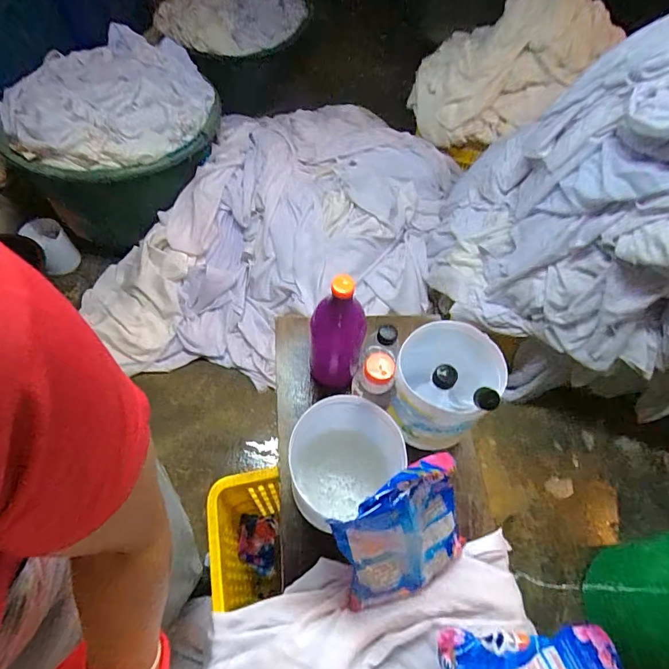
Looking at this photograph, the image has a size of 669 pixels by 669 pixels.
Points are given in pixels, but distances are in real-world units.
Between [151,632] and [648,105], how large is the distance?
120.3 centimetres

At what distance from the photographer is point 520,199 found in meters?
1.221

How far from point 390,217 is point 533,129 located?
50.5 centimetres

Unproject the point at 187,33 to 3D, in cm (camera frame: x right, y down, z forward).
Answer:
(-74.4, -152.0, 209.8)

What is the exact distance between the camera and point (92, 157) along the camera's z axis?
51.66 inches

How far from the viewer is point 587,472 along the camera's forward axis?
51.72 inches

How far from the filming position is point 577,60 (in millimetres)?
1564

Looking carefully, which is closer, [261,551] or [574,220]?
[261,551]

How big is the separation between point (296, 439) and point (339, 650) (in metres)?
0.269

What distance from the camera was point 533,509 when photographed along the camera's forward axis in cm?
123.4

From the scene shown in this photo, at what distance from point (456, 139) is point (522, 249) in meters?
0.816

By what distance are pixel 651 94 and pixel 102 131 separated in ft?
4.952

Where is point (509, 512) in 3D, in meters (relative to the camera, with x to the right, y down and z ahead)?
(0.519, 0.528, 1.235)

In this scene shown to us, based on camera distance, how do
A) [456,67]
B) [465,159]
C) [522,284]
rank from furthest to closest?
1. [465,159]
2. [456,67]
3. [522,284]

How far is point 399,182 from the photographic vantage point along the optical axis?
155.0 centimetres

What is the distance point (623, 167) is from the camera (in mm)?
925

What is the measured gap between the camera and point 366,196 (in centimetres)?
149.5

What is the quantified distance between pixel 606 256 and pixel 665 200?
6.23 inches

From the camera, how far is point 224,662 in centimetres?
54.6

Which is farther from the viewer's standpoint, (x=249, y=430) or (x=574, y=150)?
(x=249, y=430)

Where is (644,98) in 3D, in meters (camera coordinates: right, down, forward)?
(0.640, -0.487, 0.857)

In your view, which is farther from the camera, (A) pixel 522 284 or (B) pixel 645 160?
(A) pixel 522 284

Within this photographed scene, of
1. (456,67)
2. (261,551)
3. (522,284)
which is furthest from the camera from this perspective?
(456,67)
